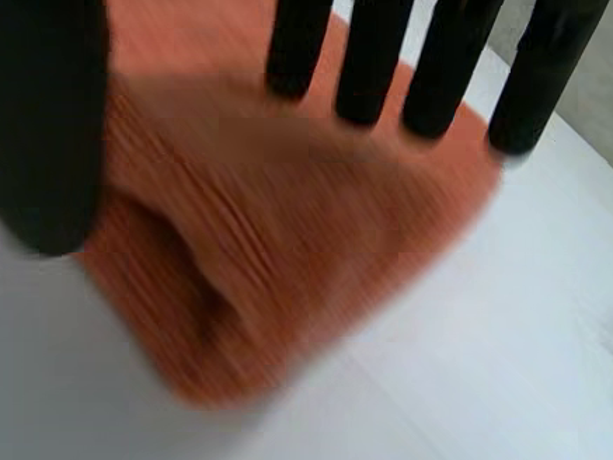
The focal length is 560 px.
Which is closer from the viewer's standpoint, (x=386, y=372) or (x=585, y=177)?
(x=386, y=372)

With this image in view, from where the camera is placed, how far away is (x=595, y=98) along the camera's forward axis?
0.596 metres

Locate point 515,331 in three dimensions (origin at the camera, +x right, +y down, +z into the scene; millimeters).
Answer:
(92, 45, 243)

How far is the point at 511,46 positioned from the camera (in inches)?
24.40

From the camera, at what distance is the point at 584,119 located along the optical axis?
60.8 centimetres

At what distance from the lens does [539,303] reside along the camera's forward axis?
0.900ft

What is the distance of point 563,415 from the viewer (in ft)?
0.729

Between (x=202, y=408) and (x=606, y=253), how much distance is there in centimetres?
35.0

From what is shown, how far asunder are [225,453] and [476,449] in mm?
93

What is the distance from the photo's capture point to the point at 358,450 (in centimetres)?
15.2

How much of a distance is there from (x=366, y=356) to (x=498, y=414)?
0.059 m

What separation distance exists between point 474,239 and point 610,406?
0.097 meters

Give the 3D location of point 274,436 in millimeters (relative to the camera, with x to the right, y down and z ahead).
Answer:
(-8, 52, 139)

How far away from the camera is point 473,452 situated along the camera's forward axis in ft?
0.587

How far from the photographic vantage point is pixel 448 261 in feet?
0.809

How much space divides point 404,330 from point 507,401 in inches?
1.95

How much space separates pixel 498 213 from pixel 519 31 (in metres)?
0.384

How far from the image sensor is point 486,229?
0.293m

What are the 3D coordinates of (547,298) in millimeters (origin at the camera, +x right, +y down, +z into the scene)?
(124, 35, 283)
